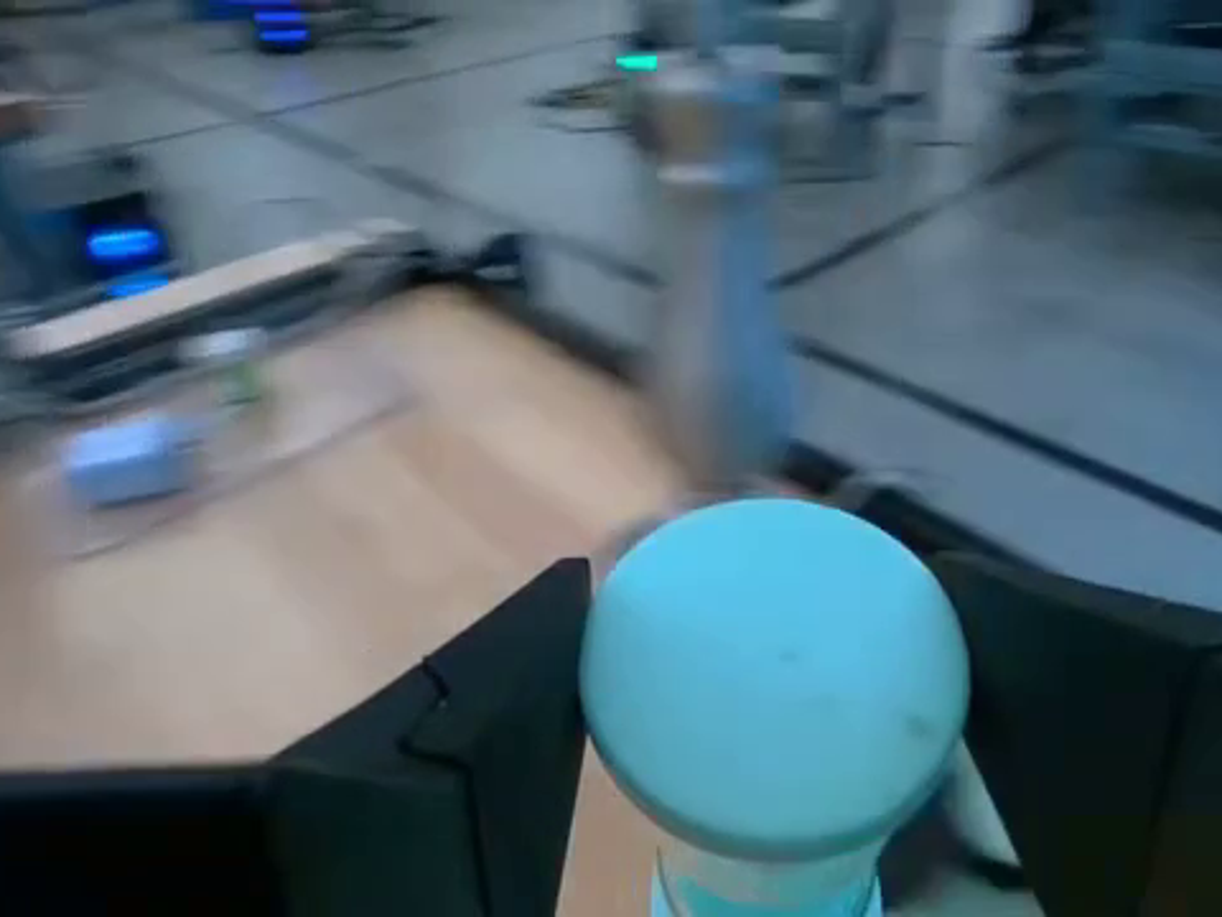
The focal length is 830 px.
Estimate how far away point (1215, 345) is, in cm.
220.0
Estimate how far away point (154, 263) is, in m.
2.169
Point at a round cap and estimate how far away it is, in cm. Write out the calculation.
Position in the image: (775, 678)
Opposite edges: (775, 500), (775, 857)
Size in the image = 857 − 500 = 357 px
Real size ≈ 4.1 cm
Depth = focal length × real size ÷ size in the image = 830 × 4.1 ÷ 357 = 9.5 cm
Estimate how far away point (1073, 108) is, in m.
3.792
